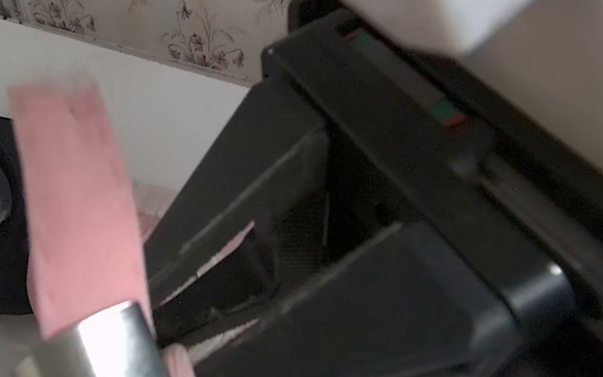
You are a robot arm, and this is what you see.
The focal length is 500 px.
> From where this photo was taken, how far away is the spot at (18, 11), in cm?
approx. 69.5 centimeters
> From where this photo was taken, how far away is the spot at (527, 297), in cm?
approx. 8.7 centimeters
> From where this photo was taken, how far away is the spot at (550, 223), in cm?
approx. 9.7 centimeters
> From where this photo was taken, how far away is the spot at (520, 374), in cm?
approx. 10.5 centimeters
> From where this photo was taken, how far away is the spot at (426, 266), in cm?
approx. 8.8 centimeters
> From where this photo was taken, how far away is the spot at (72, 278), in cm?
approx. 5.9 centimeters
